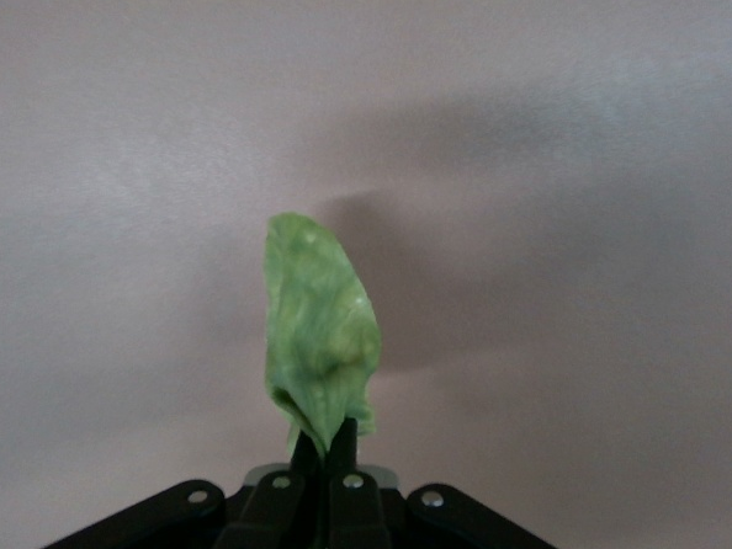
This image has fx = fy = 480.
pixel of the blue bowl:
Not in this picture.
